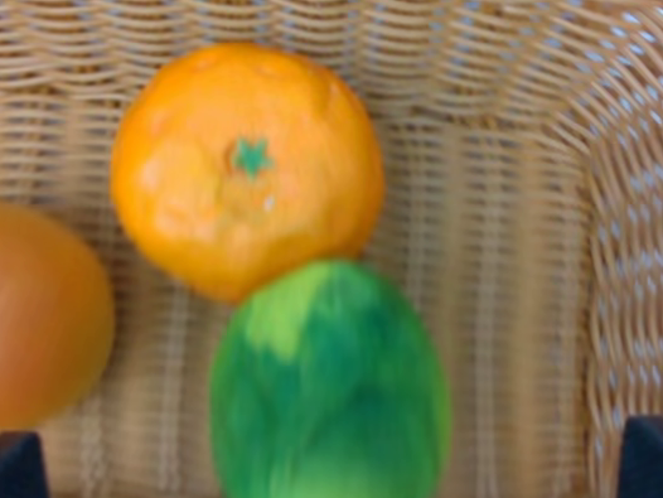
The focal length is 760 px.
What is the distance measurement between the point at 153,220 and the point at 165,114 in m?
0.027

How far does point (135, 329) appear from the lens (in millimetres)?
236

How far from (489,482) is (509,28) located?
5.34 inches

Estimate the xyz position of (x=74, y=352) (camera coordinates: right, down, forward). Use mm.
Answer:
(-70, 28, 205)

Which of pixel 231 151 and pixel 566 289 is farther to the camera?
pixel 566 289

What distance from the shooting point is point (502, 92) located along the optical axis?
0.245 meters

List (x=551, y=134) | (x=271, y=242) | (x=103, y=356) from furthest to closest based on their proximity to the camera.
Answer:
(x=551, y=134), (x=103, y=356), (x=271, y=242)

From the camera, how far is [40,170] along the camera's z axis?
9.52 inches

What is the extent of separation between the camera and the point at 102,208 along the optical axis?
9.44 inches

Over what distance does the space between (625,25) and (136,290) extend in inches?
6.40

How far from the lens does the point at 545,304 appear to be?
0.246m

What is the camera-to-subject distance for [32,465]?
111 millimetres

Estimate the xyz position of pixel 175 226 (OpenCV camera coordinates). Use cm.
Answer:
(-4.0, -0.6, 19.2)

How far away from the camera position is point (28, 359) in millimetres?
193

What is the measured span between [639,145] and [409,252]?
2.94 inches

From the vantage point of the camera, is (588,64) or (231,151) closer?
(231,151)

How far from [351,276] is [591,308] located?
101mm

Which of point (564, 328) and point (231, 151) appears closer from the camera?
point (231, 151)

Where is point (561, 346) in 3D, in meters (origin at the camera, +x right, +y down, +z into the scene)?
(0.073, 0.031, 0.244)

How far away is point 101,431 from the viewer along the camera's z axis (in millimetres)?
230

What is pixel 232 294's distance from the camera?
7.85 inches

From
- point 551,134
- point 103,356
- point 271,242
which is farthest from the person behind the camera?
point 551,134
